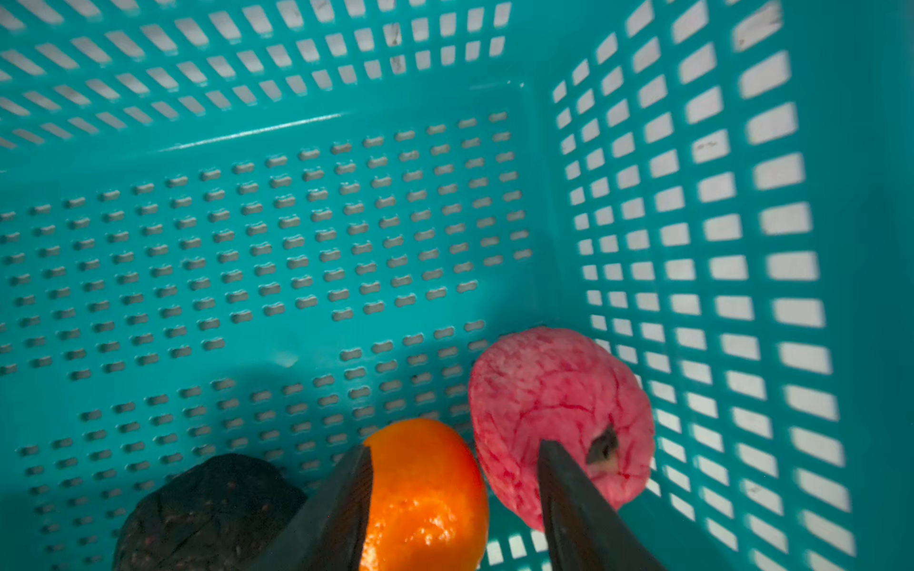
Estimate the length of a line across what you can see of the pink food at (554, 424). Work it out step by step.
Physical size ≈ 6.6 cm
Opposite edges: (476, 446), (648, 398)
Size in pixels = √((648 - 476)² + (446 - 398)²) = 179 px
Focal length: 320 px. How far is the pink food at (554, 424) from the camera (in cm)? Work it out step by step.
Depth = focal length · physical size / size in pixels = 320 · 6.6 / 179 = 11.8 cm
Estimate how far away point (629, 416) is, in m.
0.114
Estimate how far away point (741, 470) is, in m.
0.110
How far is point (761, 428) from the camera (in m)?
0.101
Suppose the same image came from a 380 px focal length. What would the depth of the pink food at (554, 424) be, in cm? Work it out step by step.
Depth = focal length · physical size / size in pixels = 380 · 6.6 / 179 = 14.0 cm
